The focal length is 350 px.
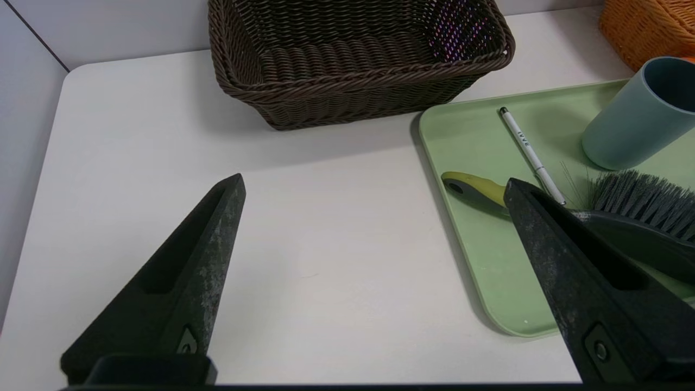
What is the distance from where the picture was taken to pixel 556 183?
1.266 ft

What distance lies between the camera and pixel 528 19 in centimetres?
52.6

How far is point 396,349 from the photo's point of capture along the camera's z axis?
0.998 feet

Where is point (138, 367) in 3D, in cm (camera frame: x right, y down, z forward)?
(-3.5, 2.8, 5.8)

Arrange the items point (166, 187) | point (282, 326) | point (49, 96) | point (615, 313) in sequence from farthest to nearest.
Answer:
point (49, 96)
point (166, 187)
point (282, 326)
point (615, 313)

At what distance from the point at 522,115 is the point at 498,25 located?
0.124m

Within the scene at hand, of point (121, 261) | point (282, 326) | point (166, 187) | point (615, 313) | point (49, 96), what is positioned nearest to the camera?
point (615, 313)

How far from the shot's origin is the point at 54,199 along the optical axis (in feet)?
1.214

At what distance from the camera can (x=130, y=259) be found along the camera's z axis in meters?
0.340

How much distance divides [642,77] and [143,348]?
423 mm

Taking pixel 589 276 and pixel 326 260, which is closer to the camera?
pixel 589 276

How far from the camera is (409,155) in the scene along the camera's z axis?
402mm

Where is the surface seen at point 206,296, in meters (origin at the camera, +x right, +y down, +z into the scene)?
(-0.035, 0.024, 0.086)

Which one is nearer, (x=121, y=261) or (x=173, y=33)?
(x=121, y=261)

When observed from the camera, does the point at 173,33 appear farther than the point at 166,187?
Yes

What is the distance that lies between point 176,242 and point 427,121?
378 mm

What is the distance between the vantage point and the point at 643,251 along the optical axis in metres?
0.327

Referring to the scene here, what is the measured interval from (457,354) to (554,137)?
28.2cm

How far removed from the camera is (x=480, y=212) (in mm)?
367

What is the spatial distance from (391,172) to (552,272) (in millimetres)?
300

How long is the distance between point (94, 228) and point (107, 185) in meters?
0.051

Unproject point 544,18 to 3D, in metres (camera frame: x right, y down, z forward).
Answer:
(0.301, -0.274, 0.528)

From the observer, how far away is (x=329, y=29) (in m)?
0.461
